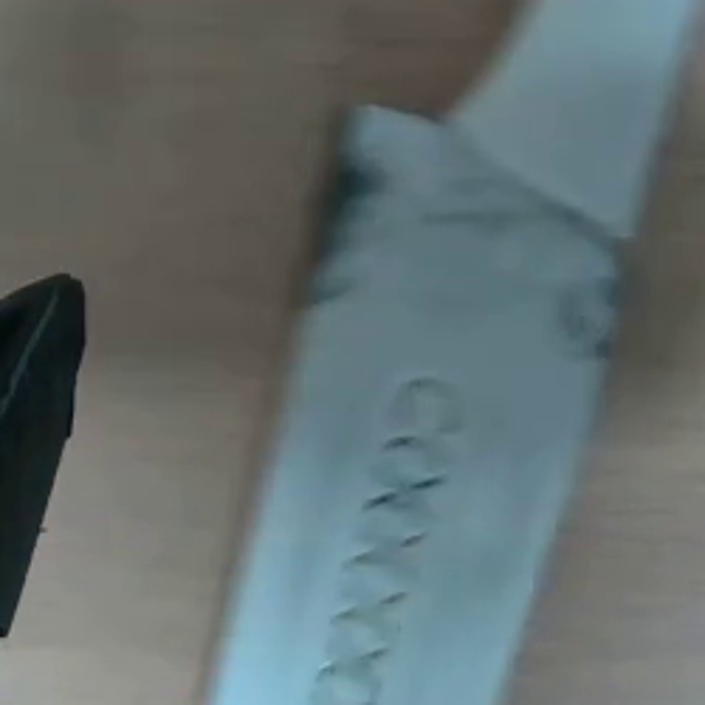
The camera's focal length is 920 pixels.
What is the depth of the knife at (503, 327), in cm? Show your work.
Real size ≈ 4.1 cm
Opposite edges: (315, 274), (608, 357)
Size in pixels = sqrt((608 - 315)^2 + (357 - 274)^2) = 305 px
Distance = focal length * real size / size in pixels = 920 * 4.1 / 305 = 12.4 cm
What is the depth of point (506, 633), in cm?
12.7
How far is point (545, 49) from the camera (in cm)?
12.0
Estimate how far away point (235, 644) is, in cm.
12.5
